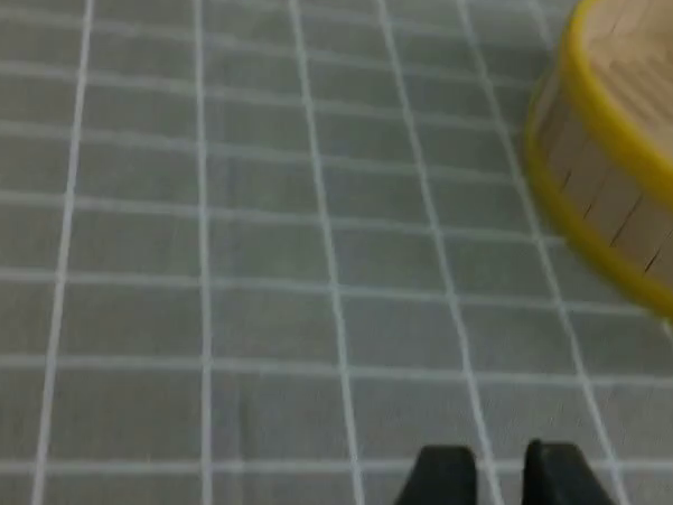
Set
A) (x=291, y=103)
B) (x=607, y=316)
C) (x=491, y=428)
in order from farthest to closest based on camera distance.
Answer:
(x=291, y=103)
(x=607, y=316)
(x=491, y=428)

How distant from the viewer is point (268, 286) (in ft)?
1.283

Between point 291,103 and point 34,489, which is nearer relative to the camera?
point 34,489

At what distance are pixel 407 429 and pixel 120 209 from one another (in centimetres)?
14.1

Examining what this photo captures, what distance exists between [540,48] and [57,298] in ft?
1.041

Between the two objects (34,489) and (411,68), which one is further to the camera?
(411,68)

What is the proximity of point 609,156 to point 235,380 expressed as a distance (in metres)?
0.178

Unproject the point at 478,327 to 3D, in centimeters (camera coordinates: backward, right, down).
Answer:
(-39.9, 5.6, 3.0)

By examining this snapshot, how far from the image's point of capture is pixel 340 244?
415mm

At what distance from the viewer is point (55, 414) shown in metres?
0.334

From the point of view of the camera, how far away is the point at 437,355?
1.261 feet

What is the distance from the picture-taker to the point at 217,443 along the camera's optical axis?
0.337 metres

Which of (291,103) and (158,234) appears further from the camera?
(291,103)

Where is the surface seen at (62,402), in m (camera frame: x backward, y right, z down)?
(-0.338, -0.087, 0.048)

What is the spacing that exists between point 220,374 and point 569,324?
146mm

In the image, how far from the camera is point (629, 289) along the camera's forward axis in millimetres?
428

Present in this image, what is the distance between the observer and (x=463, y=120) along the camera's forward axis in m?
0.498

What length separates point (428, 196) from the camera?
0.449m

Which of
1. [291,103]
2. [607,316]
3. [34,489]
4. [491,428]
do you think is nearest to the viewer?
[34,489]

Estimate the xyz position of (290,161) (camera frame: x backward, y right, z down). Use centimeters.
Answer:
(-44.5, -2.0, -3.9)

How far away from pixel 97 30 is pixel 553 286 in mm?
238

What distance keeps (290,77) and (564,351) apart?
190mm

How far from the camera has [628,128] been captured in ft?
1.314
